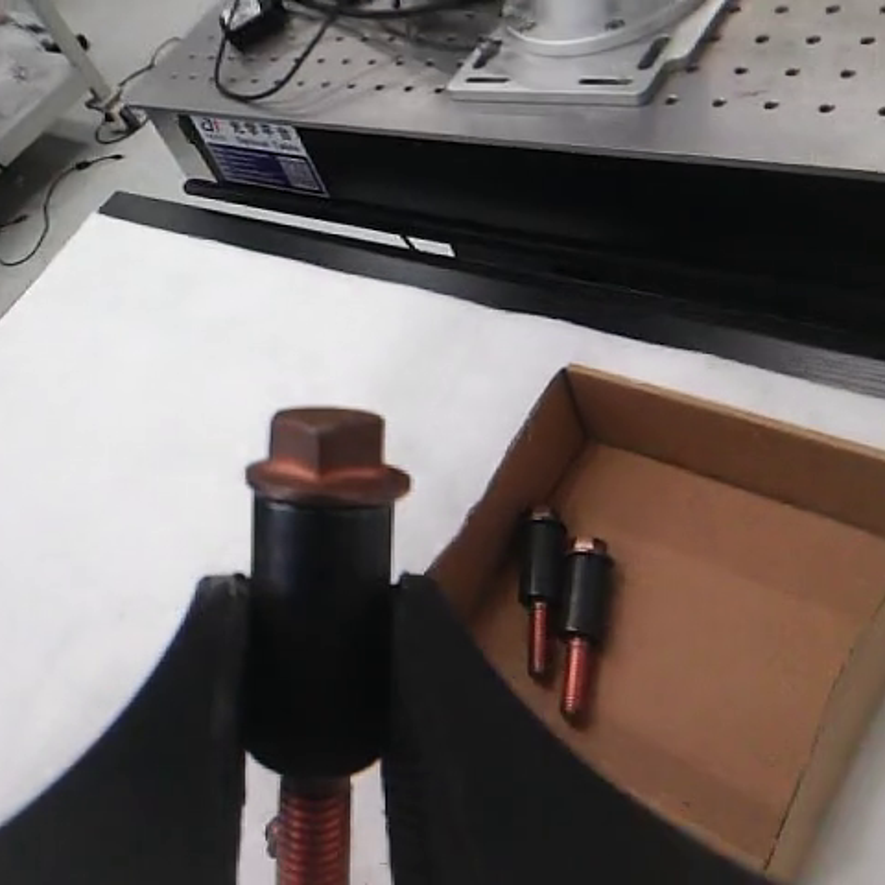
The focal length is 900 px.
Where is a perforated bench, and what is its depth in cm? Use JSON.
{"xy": [751, 83], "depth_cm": 44.3}
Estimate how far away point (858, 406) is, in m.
0.37
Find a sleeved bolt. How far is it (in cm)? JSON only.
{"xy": [325, 454], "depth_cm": 10.8}
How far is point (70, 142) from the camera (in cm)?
250.5
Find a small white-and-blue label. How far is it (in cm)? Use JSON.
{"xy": [255, 144], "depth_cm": 67.1}
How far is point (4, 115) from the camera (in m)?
2.30
